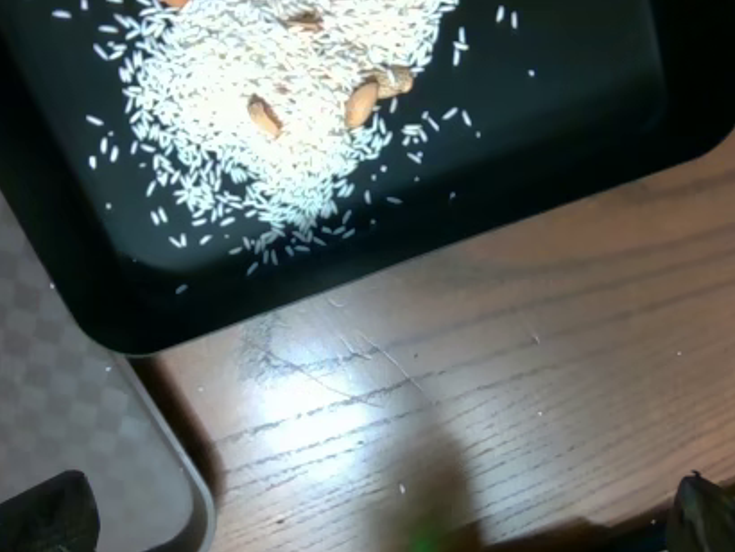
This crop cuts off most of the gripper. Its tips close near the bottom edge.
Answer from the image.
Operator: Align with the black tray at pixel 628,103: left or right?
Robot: Right.
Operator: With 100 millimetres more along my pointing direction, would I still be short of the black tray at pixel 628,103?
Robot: Yes.
